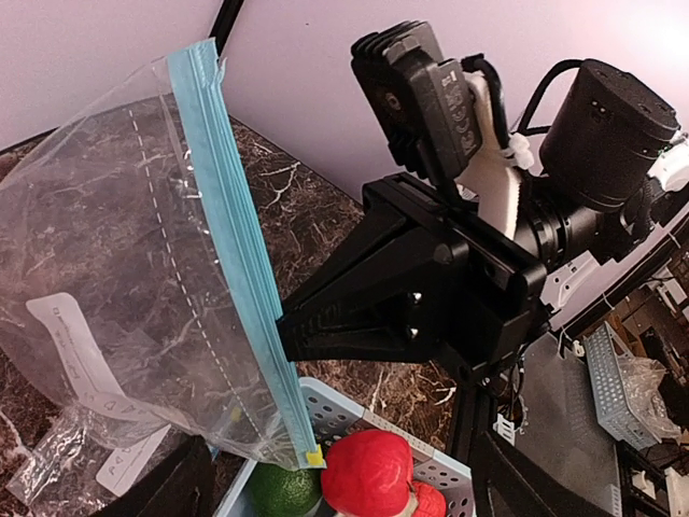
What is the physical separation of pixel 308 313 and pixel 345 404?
17.9 cm

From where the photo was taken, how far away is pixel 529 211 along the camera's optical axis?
164mm

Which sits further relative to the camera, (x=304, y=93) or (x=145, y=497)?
(x=304, y=93)

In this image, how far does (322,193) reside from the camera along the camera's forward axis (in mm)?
649

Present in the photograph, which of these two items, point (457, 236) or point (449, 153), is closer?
point (449, 153)

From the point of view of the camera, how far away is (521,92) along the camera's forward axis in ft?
1.78

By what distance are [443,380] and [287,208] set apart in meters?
0.35

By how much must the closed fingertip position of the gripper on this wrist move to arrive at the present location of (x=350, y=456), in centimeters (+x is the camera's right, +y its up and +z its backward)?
(0.9, -9.0, -15.4)

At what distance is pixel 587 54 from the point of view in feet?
1.51

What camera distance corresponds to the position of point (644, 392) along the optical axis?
63.6 cm

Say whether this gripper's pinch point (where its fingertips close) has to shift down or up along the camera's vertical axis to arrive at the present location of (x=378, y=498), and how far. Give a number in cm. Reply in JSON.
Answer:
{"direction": "down", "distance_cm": 11.6}

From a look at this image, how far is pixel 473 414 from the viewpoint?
463 mm

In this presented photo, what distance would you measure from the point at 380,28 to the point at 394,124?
59.1 cm

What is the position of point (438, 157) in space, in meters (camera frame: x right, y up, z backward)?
(0.034, 0.033, -0.114)

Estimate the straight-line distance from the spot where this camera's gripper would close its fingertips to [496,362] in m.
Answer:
0.09

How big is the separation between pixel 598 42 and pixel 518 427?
0.65m

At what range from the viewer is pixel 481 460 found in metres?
0.09

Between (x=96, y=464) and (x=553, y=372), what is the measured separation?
0.77m

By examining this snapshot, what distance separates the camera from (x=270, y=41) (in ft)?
2.16

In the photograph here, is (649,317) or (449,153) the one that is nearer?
(449,153)

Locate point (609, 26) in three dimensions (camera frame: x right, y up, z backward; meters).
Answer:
(0.466, 0.396, -0.416)

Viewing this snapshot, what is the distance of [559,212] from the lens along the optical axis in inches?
6.64

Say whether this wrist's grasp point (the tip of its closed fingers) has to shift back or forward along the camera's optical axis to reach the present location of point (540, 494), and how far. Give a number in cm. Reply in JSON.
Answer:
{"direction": "back", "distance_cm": 3.6}

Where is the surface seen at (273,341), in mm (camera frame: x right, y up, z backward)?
(-25, -33, -145)

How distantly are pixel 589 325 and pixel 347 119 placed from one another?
0.70 metres

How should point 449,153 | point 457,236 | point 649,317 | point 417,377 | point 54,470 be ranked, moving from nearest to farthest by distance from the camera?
point 449,153
point 457,236
point 54,470
point 417,377
point 649,317

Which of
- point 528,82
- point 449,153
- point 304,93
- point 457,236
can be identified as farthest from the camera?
point 304,93
